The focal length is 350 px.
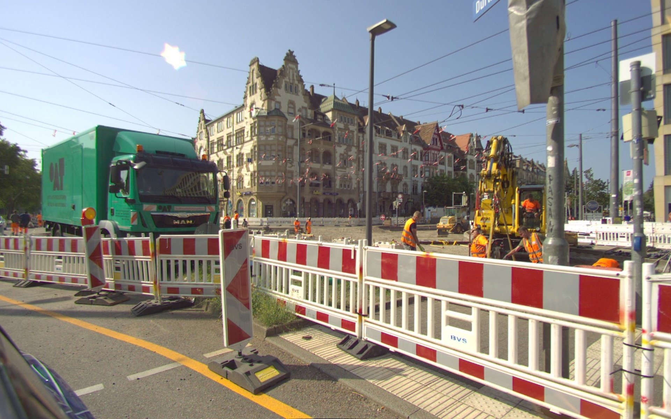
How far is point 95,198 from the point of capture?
338 inches

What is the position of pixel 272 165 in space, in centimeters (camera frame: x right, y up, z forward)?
(-818, 592, 4956)

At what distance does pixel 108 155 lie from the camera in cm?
875

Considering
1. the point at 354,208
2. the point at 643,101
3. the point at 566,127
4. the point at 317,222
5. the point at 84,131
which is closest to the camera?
the point at 566,127

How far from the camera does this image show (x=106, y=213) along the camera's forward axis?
333 inches

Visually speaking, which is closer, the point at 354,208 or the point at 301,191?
the point at 301,191

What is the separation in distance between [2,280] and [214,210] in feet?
16.3

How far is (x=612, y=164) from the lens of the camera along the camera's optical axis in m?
21.8

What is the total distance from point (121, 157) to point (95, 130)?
1328 mm

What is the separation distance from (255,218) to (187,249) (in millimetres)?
43507

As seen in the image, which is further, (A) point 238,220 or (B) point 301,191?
(B) point 301,191

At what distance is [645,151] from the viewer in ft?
15.4

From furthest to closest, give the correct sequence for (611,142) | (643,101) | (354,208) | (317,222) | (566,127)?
1. (354,208)
2. (317,222)
3. (611,142)
4. (643,101)
5. (566,127)

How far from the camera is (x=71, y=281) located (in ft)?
22.6

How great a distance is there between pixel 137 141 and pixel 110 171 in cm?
100

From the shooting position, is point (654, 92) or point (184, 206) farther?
point (184, 206)

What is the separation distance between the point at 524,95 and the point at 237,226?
2408 millimetres

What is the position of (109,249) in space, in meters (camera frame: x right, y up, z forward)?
(-3.88, -0.70, 6.14)

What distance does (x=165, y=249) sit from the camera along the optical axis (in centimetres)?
535

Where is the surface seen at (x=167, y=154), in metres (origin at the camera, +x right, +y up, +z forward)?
(-4.59, 1.48, 9.82)

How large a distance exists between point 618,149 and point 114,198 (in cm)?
2693

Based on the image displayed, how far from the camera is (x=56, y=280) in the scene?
7064mm

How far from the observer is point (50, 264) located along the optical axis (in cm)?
1079
